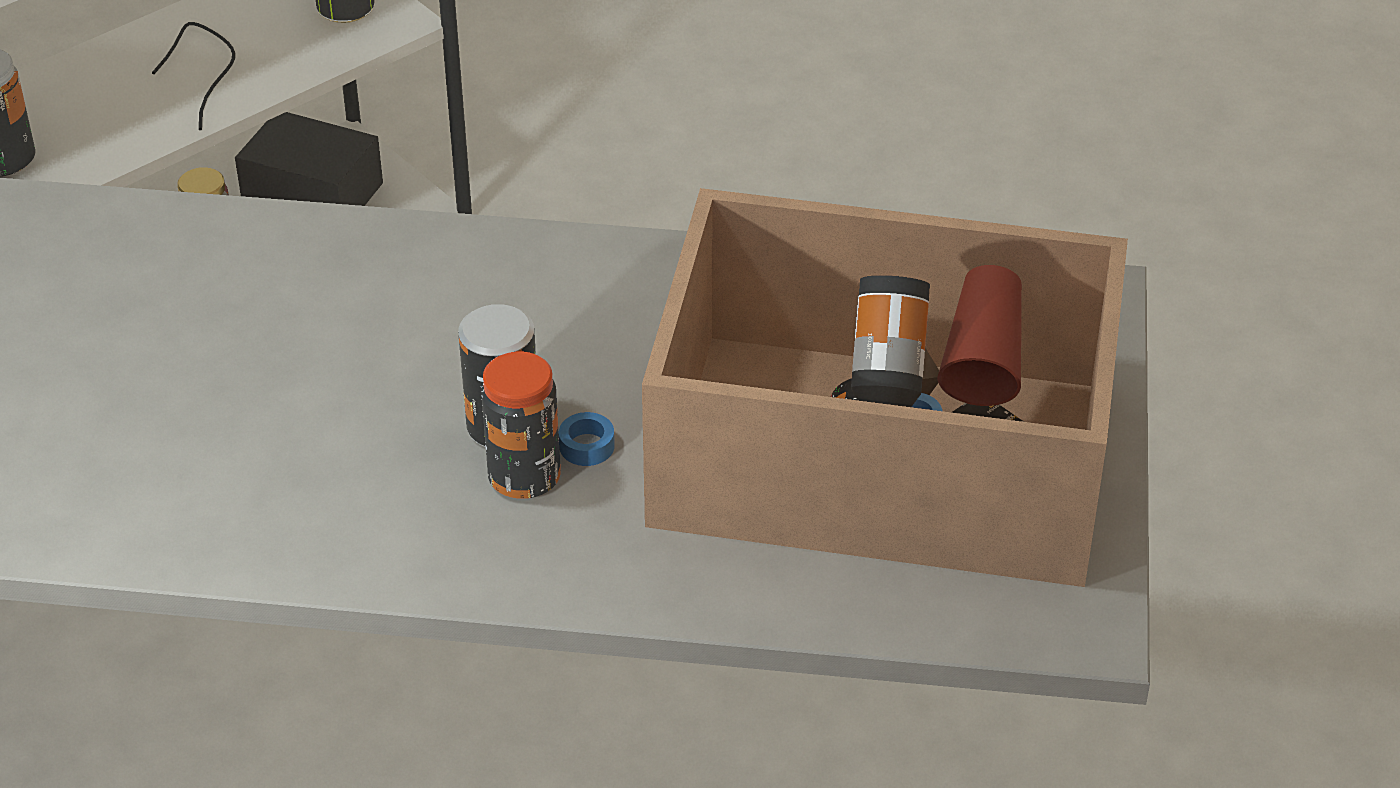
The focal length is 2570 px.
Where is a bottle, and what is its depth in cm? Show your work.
Pixel: (890, 340)
Edge pixels: (885, 403), (895, 276)
Size in pixels = √((895 - 885)² + (403 - 276)²) = 127 px
Actual size ≈ 10.8 cm
Depth = focal length · actual size / size in pixels = 2570 · 10.8 / 127 = 218.6 cm
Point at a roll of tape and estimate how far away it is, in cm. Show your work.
Pixel: (582, 427)
Edge pixels: (559, 439), (613, 439)
Size in pixels = 613 - 559 = 54 px
Actual size ≈ 4.8 cm
Depth = focal length · actual size / size in pixels = 2570 · 4.8 / 54 = 228.4 cm
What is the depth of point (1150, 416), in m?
3.210
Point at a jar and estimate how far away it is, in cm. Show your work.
Pixel: (521, 425)
Edge pixels: (515, 352), (526, 497)
Size in pixels = √((526 - 515)² + (497 - 352)²) = 145 px
Actual size ≈ 13.2 cm
Depth = focal length · actual size / size in pixels = 2570 · 13.2 / 145 = 234.0 cm
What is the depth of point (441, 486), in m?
2.261
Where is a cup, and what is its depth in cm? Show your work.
Pixel: (985, 339)
Edge pixels: (949, 334), (1020, 335)
Size in pixels = √((1020 - 949)² + (335 - 334)²) = 71 px
Actual size ≈ 6.0 cm
Depth = focal length · actual size / size in pixels = 2570 · 6.0 / 71 = 217.2 cm
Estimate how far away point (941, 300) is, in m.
2.313
